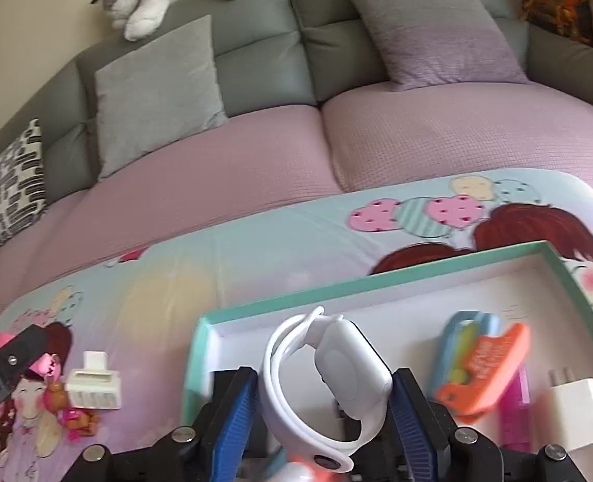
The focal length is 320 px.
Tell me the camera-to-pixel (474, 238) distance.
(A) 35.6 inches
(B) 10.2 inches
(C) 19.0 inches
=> B
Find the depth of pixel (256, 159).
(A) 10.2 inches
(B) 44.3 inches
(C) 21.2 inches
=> C
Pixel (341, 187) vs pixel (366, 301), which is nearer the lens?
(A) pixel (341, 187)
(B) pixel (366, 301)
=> B
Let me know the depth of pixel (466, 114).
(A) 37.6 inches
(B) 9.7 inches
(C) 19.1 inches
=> C
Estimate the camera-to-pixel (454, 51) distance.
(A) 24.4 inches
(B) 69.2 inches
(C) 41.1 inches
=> A
